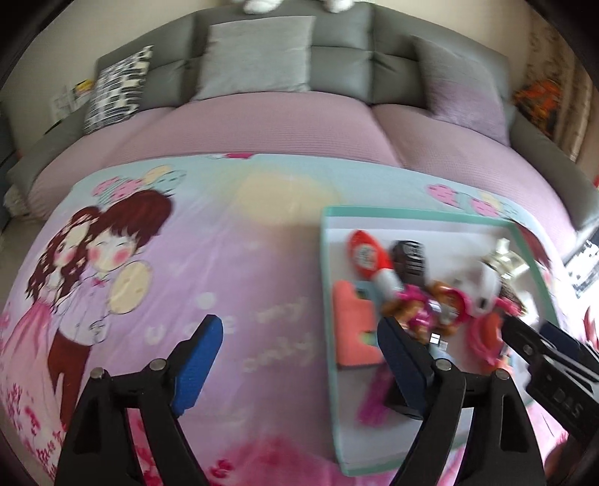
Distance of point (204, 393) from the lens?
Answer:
about 5.8 inches
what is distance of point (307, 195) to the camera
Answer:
about 10.9 inches
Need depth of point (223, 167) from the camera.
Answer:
about 12.7 inches
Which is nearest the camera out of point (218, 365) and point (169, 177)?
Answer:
point (218, 365)
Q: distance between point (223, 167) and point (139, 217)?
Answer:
about 5.8 inches
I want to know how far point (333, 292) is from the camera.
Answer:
about 7.2 inches
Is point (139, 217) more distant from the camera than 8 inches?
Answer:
yes
